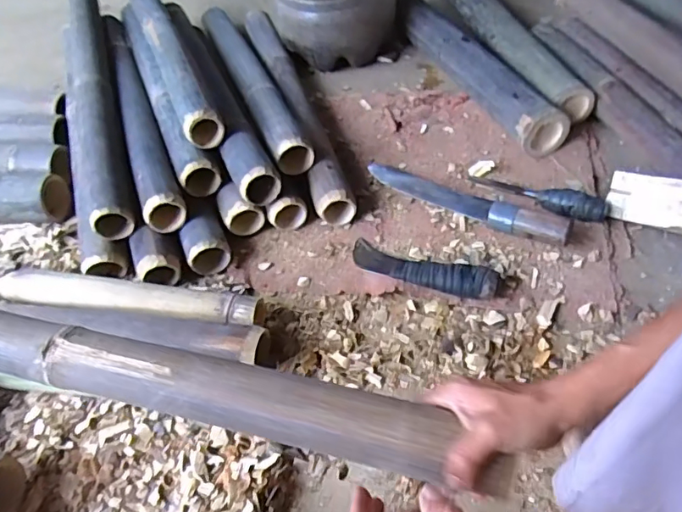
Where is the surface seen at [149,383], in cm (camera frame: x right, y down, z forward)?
(-15.4, 10.3, 42.4)

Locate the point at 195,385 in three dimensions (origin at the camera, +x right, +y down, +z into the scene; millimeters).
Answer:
(-116, 102, 417)

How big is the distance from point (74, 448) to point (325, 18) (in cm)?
77.6

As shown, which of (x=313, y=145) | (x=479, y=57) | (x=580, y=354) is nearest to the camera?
(x=580, y=354)

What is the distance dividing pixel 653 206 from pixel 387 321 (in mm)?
374

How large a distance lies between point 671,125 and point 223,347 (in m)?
0.701

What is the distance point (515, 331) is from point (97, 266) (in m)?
0.550

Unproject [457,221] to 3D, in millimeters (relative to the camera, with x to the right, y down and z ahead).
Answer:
(166, -49, 752)

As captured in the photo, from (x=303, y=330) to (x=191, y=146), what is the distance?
0.304 meters

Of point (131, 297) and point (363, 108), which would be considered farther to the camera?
point (363, 108)

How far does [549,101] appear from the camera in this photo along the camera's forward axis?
0.801 m

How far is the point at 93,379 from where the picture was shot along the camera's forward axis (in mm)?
434

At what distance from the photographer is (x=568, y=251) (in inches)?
27.46

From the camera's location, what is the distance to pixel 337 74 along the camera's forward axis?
1.036 m

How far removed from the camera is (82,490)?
559mm

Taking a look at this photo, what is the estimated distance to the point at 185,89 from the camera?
2.525ft

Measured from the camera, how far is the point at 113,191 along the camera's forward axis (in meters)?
0.705

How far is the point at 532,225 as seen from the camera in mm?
693

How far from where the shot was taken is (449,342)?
25.27 inches

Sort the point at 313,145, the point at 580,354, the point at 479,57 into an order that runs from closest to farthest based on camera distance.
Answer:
the point at 580,354 → the point at 313,145 → the point at 479,57

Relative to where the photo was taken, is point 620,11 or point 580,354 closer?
point 580,354

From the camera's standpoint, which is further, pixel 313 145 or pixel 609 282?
pixel 313 145

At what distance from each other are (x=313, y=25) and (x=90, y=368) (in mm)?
735
